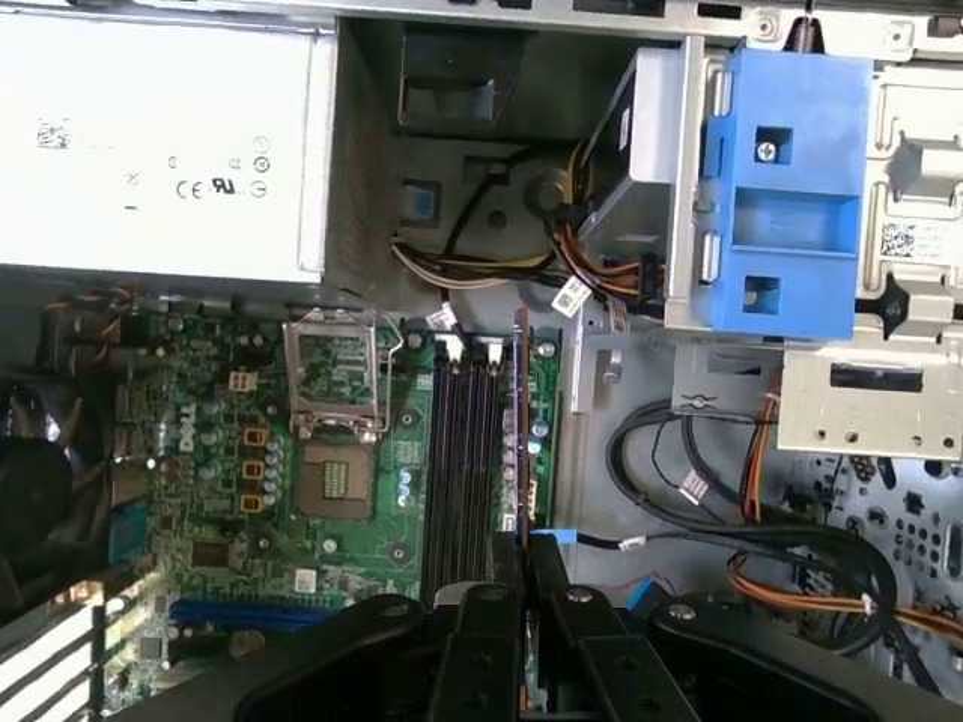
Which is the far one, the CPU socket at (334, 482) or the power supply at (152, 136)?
CPU socket
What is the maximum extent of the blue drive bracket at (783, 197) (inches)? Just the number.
3.2
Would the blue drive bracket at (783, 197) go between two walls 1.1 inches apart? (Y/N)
N
